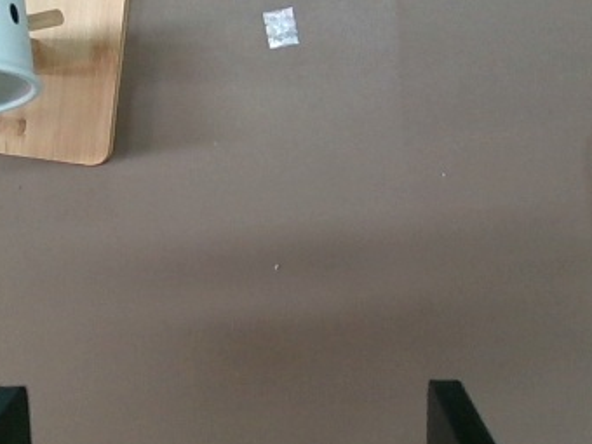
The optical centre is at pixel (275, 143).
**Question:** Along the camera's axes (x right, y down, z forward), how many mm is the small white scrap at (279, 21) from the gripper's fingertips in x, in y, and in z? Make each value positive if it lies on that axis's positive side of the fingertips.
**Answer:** [14, -160, 378]

